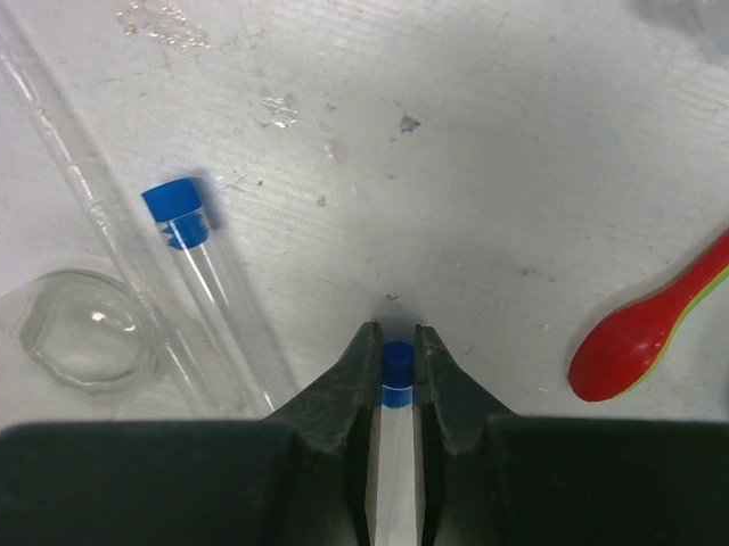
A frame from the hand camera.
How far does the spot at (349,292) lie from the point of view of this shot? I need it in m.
0.148 meters
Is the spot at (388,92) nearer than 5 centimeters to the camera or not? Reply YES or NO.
NO
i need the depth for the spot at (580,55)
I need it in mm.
116 millimeters
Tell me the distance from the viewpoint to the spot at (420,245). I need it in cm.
14.0 centimeters
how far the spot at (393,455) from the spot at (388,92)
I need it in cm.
11.8 centimeters
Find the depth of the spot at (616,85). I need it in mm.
118 millimeters
